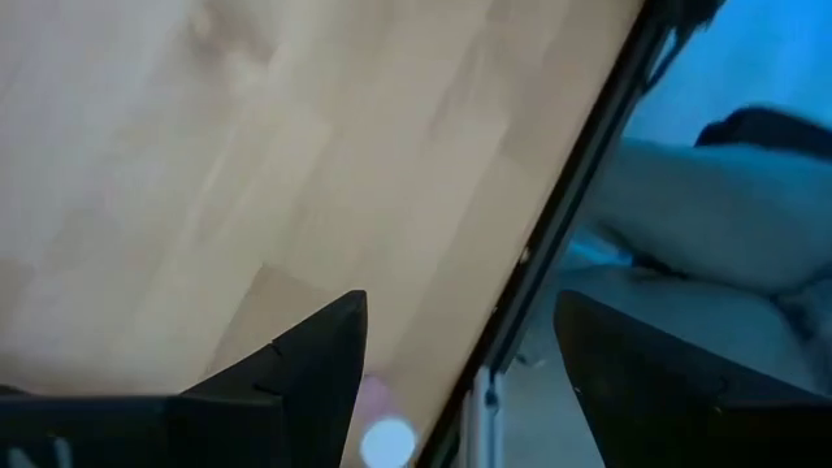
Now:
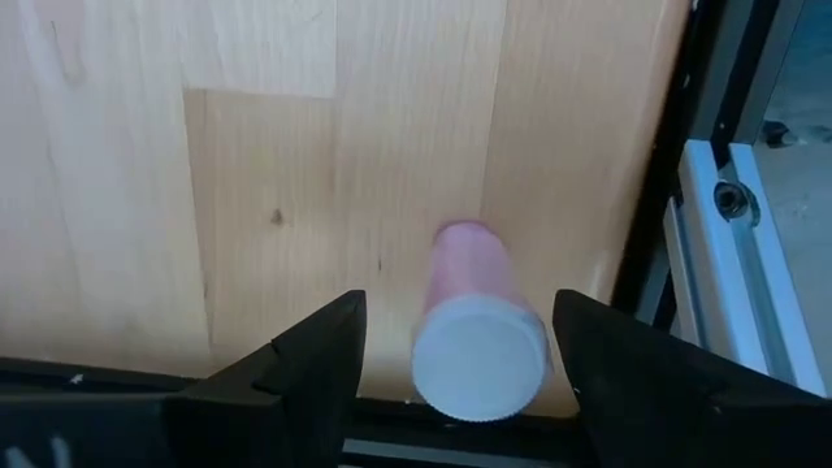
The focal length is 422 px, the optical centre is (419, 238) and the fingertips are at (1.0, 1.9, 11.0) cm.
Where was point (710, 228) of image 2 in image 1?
[480, 411]
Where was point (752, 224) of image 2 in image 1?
[494, 414]
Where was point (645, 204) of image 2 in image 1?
[458, 387]
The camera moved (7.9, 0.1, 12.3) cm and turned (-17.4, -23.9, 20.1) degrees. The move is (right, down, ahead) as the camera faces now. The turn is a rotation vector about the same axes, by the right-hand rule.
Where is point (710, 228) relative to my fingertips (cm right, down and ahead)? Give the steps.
Match in image 1: (480, 411)
Lens distortion: small
Without the rotation = (480, 411) rotated by (17.4, 23.9, -20.1) degrees = (713, 225)
Disparity in x = 713 - 710 = 3 px, too small to triangulate
Estimated depth ≈ 11.1 cm
Right of the camera = (x - centre x) * depth / focal length = (710 - 419) * 11.1 / 422 = 7.7 cm
Down from the camera = (y - centre y) * depth / focal length = (228 - 238) * 11.1 / 422 = -0.3 cm
Offset = (right, down, depth) - fingertips = (7.7, -0.3, 11.1) - (1.0, 1.9, 11.0) = (6.7, -2.2, 0.1) cm
Between the fingers? no
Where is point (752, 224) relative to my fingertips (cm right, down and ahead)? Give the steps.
Match in image 1: (494, 414)
Lens distortion: small, but the parallax is too slight for a reliable depth
Estimated depth ≈ 11.2 cm
Right of the camera = (x - centre x) * depth / focal length = (752 - 419) * 11.2 / 422 = 8.8 cm
Down from the camera = (y - centre y) * depth / focal length = (224 - 238) * 11.2 / 422 = -0.4 cm
Offset = (right, down, depth) - fingertips = (8.8, -0.4, 11.2) - (1.0, 1.9, 11.0) = (7.8, -2.3, 0.2) cm
Between the fingers? no
